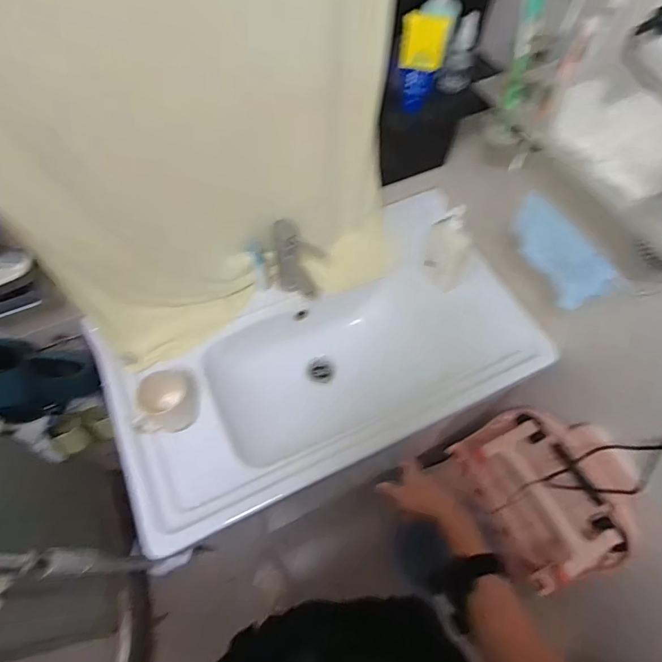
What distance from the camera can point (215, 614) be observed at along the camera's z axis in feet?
4.398

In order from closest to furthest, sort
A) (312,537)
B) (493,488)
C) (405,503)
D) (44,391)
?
1. (405,503)
2. (44,391)
3. (493,488)
4. (312,537)

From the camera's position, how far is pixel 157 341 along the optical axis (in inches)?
34.60

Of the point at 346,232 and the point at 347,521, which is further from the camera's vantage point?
the point at 347,521

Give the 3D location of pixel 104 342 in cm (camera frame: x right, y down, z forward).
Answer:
(-44.1, 2.3, 85.1)

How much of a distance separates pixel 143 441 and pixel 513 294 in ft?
2.501

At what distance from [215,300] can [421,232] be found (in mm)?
470

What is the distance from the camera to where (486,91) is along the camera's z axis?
2.116ft

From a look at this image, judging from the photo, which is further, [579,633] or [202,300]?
[579,633]

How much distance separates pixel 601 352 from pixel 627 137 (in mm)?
390

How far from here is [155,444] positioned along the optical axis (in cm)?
80.4

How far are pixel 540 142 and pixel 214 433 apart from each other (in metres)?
0.733

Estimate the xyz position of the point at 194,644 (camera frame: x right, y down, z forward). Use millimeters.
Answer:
(-408, 938, 1310)

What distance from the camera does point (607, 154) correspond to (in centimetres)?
52.7

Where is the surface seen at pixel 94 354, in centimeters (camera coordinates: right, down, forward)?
(-46.8, 4.7, 86.6)

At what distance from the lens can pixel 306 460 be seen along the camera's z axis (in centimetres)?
80.1

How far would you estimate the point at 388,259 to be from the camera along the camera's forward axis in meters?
0.986

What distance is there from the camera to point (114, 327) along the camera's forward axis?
0.839m

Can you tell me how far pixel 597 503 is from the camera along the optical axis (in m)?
0.891

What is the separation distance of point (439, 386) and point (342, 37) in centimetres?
63.1

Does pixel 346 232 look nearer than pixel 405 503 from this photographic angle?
No

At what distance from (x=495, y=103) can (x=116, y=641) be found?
5.438 ft

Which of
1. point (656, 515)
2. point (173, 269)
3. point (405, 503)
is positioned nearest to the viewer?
point (405, 503)
